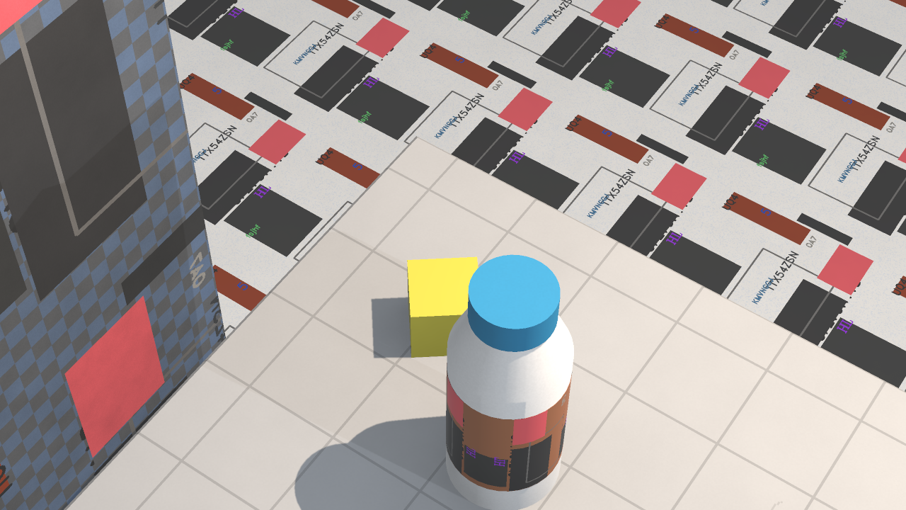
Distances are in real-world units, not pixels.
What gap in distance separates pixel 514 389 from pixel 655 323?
0.429 ft

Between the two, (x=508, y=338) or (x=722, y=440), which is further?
(x=722, y=440)

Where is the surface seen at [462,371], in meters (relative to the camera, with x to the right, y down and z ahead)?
(0.003, 0.039, 0.532)

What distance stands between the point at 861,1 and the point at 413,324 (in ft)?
5.32

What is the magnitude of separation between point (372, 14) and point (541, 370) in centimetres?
158.9

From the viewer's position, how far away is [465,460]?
0.57 metres

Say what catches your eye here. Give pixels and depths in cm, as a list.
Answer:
- block [437, 301]: 61.2 cm

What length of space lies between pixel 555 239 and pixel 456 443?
130mm

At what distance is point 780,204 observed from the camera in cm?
187.9

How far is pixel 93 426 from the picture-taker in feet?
2.98

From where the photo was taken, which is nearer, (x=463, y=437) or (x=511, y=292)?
(x=511, y=292)

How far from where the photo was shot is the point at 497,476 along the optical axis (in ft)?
1.86

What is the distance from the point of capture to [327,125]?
194.9cm

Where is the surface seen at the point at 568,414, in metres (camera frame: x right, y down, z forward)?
(0.045, 0.061, 0.614)

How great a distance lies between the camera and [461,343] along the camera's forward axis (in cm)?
53.1

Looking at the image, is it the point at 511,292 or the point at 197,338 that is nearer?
the point at 511,292

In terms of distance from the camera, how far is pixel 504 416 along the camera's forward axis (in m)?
0.54

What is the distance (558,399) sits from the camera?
54.1cm
